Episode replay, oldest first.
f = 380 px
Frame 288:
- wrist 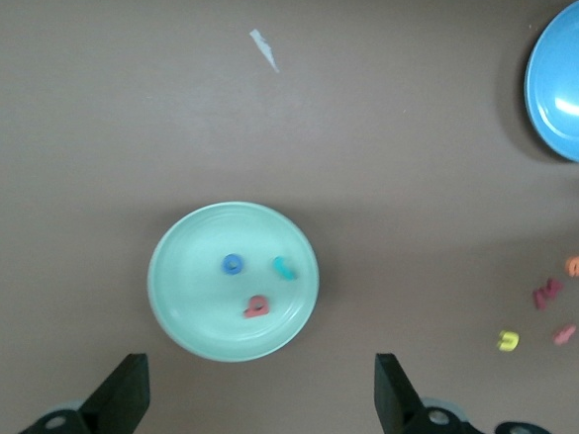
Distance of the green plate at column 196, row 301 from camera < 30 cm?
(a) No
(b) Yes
(a)
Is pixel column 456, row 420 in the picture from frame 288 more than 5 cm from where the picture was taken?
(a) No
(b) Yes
(b)
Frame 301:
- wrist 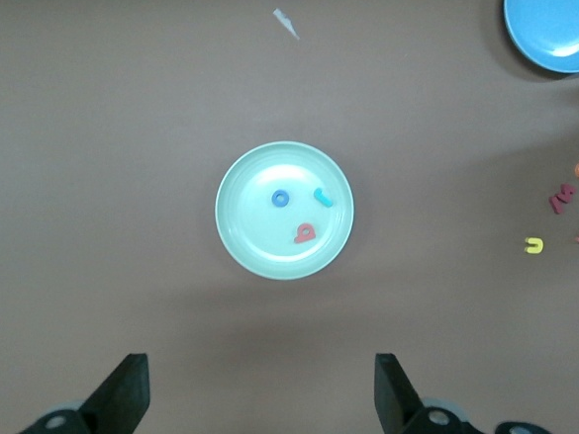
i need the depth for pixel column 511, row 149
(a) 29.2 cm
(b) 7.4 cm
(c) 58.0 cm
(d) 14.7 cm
(c)
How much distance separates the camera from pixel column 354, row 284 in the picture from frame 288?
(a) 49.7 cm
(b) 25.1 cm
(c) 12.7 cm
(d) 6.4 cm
(a)
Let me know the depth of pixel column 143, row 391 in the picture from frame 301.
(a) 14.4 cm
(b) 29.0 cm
(a)
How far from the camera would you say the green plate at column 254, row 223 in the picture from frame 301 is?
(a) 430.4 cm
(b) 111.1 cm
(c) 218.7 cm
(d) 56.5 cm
(d)
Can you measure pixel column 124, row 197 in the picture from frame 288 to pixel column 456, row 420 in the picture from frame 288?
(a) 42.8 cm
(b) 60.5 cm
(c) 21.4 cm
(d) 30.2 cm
(a)
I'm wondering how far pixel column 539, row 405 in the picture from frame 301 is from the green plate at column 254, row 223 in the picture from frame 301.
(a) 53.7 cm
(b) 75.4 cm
(a)
